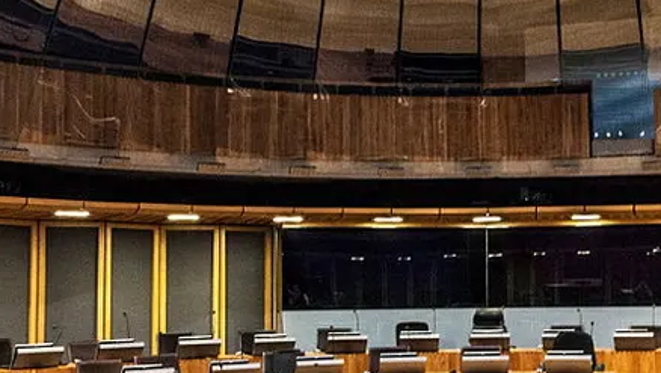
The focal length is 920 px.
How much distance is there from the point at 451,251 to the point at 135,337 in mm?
4355

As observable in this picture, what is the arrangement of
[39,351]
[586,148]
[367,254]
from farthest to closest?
[367,254] > [586,148] > [39,351]

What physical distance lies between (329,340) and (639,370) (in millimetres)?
3591

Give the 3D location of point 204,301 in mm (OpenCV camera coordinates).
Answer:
(-1663, 1550, 12715)

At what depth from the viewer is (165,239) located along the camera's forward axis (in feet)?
41.4

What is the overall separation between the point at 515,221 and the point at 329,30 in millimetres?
3458

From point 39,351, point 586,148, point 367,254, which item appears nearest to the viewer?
point 39,351

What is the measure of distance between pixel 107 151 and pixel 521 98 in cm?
476

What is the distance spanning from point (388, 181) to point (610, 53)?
3.23 metres

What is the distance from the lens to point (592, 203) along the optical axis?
10.6m

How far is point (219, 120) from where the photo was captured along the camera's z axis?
10882 mm

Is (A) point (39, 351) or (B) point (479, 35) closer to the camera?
(A) point (39, 351)

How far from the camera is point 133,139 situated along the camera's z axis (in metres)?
10.5

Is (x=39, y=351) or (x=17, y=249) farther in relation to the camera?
(x=17, y=249)

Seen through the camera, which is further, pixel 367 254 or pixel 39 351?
pixel 367 254

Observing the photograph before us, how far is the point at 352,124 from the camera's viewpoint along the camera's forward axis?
11.1 metres

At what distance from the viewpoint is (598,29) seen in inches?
448

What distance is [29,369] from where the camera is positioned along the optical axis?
9.03 m

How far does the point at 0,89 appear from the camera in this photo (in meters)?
9.99

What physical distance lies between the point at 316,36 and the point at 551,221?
12.9 feet

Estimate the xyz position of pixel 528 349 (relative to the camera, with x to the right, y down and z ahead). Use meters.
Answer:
(2.43, 2.00, 11.02)

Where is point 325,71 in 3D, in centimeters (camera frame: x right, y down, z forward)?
(-4, -141, 1149)

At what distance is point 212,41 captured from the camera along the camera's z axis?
11454 mm
